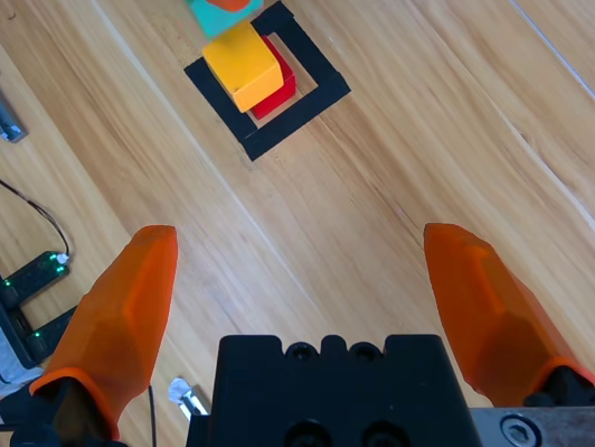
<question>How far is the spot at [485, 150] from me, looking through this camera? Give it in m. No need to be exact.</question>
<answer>0.36 m</answer>
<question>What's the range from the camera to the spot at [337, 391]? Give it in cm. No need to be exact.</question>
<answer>7 cm</answer>
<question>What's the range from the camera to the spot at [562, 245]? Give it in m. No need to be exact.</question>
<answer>0.35 m</answer>
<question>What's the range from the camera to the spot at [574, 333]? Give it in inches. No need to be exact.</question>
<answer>14 in</answer>
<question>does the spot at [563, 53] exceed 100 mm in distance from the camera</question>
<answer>Yes</answer>
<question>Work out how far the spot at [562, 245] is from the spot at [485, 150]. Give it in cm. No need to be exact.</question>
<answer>10 cm</answer>
